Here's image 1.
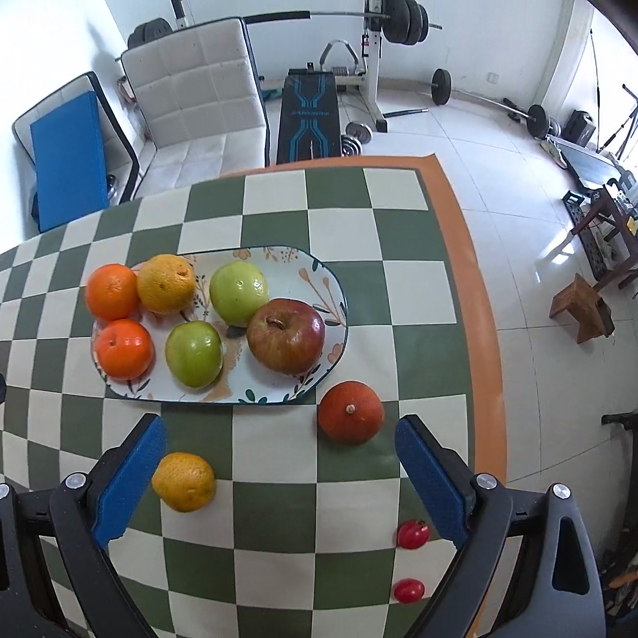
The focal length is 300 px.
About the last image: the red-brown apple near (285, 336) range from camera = 22.7cm
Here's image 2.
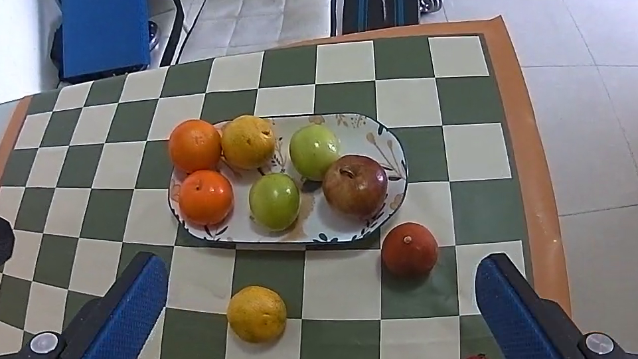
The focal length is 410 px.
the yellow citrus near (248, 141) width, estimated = 6.0cm
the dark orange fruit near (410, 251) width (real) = 5.3cm
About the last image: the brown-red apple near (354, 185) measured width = 6.2cm
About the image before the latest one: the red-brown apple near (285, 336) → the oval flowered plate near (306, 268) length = 9.3cm
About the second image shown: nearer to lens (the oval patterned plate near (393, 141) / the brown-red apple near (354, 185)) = the brown-red apple
